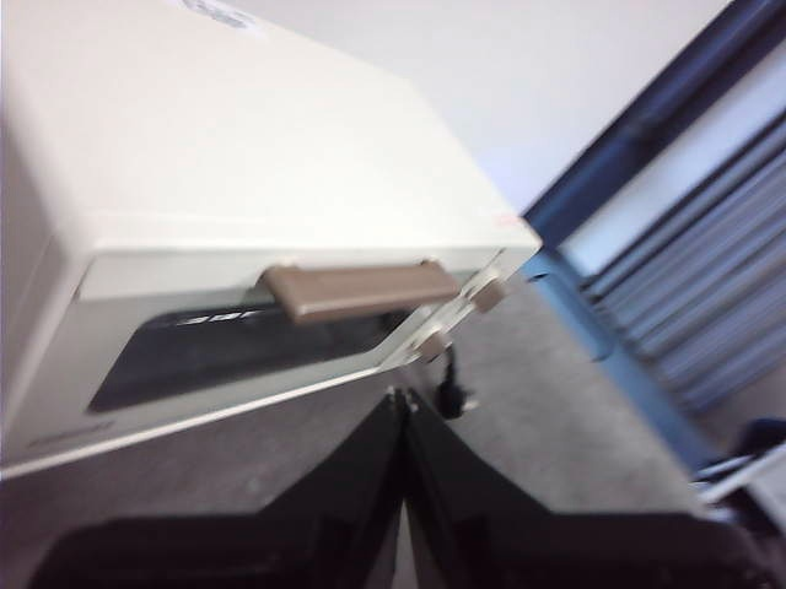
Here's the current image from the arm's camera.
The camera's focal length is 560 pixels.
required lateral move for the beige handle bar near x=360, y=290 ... left
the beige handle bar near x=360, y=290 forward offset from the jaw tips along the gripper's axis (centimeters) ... 15.8
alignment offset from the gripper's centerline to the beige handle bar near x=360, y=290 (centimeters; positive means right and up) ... [-2.2, -2.5]
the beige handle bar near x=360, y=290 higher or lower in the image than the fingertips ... higher
